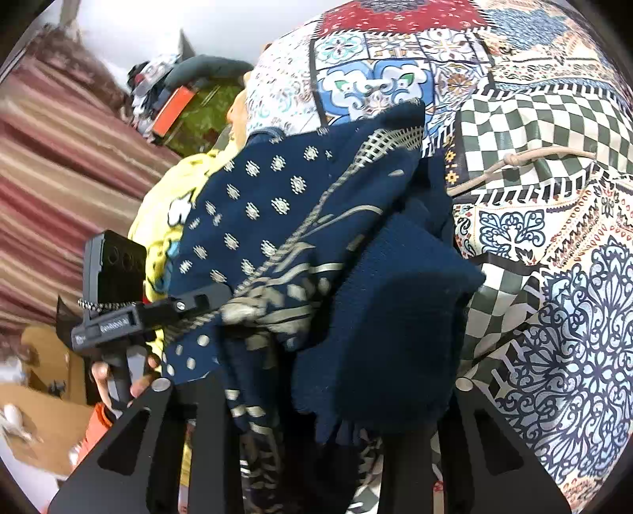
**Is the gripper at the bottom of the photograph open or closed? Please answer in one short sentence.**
The gripper is open.

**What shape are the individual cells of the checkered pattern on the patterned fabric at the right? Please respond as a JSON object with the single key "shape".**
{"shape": "square"}

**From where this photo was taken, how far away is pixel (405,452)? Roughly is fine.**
52 mm

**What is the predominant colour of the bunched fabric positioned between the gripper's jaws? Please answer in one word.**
Navy

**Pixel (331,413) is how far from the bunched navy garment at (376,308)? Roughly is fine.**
37 mm

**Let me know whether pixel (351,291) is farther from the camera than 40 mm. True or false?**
true

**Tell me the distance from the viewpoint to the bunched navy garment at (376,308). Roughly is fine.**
73 mm

